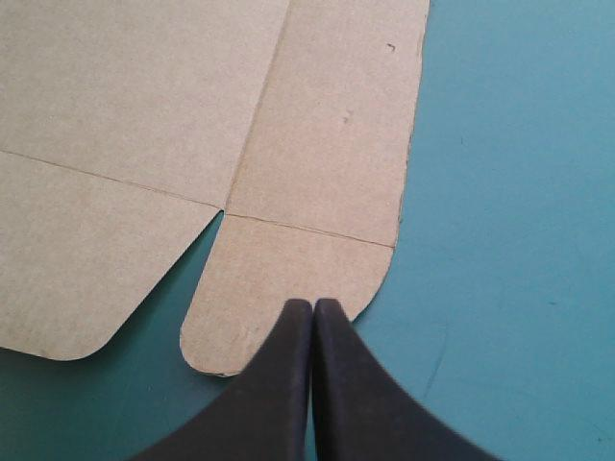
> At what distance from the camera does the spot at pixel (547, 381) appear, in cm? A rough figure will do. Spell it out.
Twenty-three centimetres
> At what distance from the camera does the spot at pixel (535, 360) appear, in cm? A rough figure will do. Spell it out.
Twenty-three centimetres
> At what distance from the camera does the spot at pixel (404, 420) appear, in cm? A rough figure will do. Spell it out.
Seven centimetres
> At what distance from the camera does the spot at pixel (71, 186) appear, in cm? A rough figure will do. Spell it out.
Twenty-six centimetres
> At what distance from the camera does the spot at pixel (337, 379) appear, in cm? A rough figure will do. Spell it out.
Eight centimetres
